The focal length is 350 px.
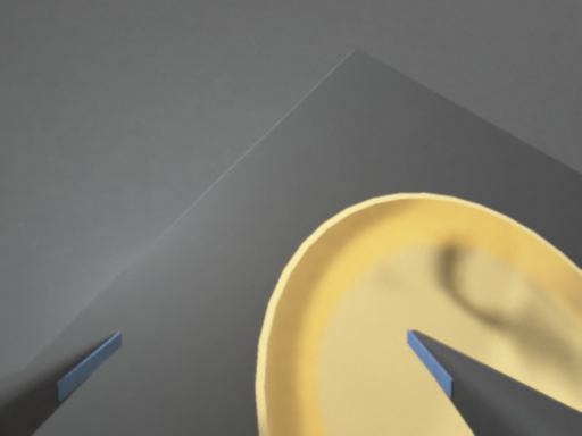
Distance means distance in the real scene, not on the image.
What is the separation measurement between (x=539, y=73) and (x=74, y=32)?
2246mm

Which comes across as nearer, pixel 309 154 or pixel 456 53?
pixel 309 154

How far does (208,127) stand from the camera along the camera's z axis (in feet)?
4.229

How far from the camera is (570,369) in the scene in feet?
0.601

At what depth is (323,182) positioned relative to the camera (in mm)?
253

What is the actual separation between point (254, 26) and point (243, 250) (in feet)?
5.573

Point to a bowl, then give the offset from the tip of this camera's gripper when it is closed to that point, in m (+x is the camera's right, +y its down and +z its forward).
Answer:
(424, 287), offset (0.090, -0.002, 0.081)

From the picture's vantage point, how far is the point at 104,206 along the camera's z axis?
106.3cm

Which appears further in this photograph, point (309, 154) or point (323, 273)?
point (309, 154)

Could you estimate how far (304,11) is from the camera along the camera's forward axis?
177.8 centimetres

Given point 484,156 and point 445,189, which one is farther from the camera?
point 484,156

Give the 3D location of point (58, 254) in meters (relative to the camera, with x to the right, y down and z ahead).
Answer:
(-0.638, 0.101, 0.968)

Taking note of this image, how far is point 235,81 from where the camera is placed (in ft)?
4.715

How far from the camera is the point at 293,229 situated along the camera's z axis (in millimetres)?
229

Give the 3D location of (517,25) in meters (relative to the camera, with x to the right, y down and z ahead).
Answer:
(1.358, -1.154, 2.114)

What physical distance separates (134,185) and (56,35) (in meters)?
0.793

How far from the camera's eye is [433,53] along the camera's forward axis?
1.798 m

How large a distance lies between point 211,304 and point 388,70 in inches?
10.57
